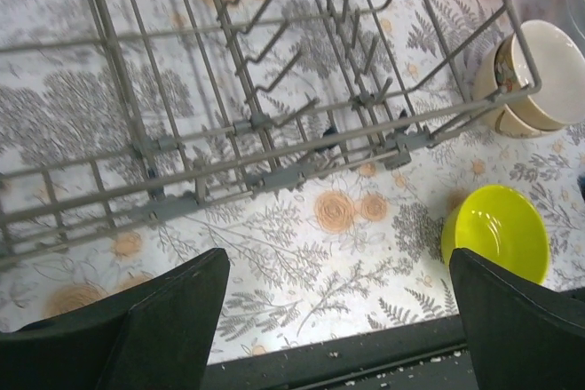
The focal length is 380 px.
Q: By how much should the gripper move forward to bring its tips level with the rack at pixel (x=9, y=244)? Answer in a sentence.
A: Along the tool axis, the rack at pixel (x=9, y=244) sits beyond the tool tip by 0.067 m.
Q: How far off are the gripper fingertips from the yellow-green bowl at pixel (x=495, y=224)? Answer in a sentence.
A: The separation between the fingertips and the yellow-green bowl at pixel (x=495, y=224) measures 0.301 m.
Q: Where does the rack at pixel (x=9, y=244) sit laterally compared with the fingertips? Answer in a sentence.
A: To line the gripper up with the rack at pixel (x=9, y=244), it needs to move 0.236 m left.
